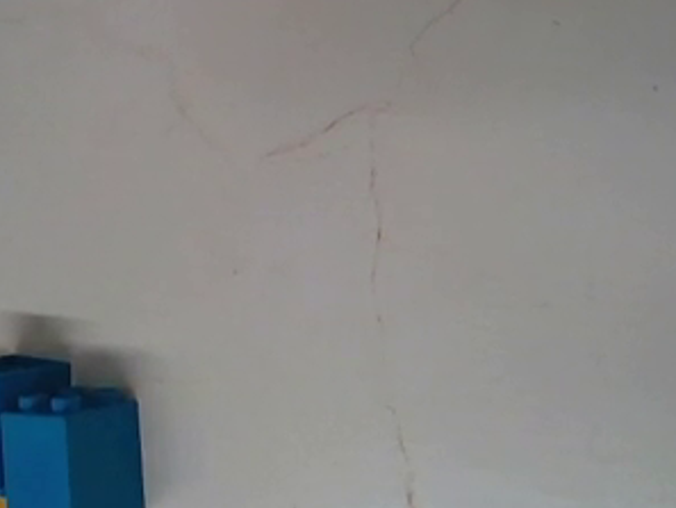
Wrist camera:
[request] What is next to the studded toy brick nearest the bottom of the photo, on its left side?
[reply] Another blue brick.
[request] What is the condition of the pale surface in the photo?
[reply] The surface is marked with several thin, irregular lines resembling cracks.
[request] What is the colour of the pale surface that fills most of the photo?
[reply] The surface is a light greyish white.
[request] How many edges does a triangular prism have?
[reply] Nine edges.
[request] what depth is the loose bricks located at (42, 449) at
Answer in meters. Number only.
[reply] 0.276
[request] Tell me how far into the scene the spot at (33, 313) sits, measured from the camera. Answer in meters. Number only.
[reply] 0.324
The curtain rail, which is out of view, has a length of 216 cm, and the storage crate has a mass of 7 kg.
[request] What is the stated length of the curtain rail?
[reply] 216 cm.
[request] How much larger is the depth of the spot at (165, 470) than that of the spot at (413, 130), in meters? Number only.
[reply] 0.052
